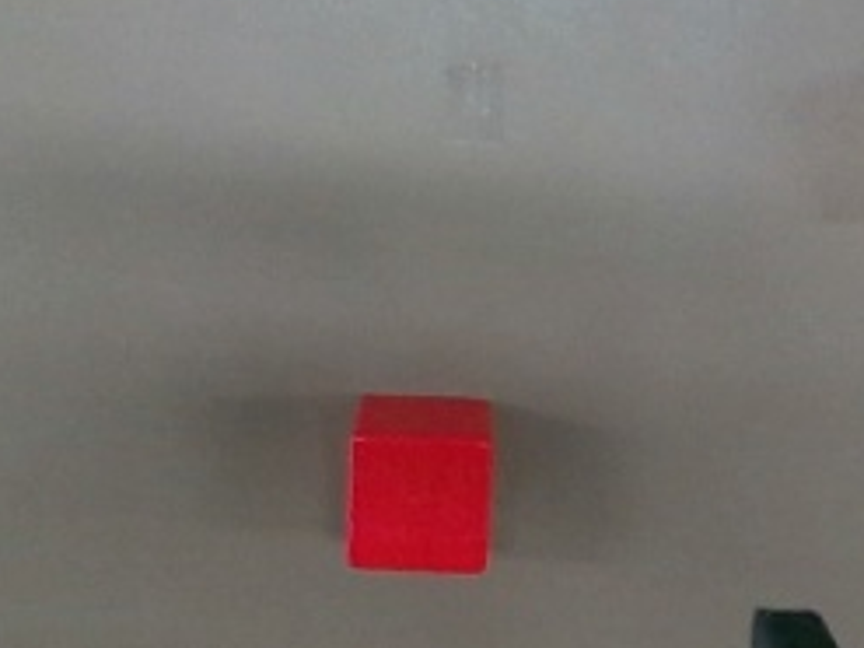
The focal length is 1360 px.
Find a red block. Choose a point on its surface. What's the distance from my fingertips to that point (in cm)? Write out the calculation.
Where the fingertips would meet: pixel (356, 640), depth ≈ 16.4 cm
Red block: pixel (418, 506), depth ≈ 46.8 cm
Ahead = object depth − fingertip depth = 46.8 − 16.4 = 30.4 cm
Right of the fingertips ≈ 0.2 cm
Down from the fingertips ≈ 6.8 cm
Distance = √(ahead² + right² + down²) = √(30.4² + 0.2² + 6.8²) = 31.2 cm
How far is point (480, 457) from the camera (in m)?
0.469
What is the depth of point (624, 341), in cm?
51.4
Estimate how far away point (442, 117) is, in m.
0.507
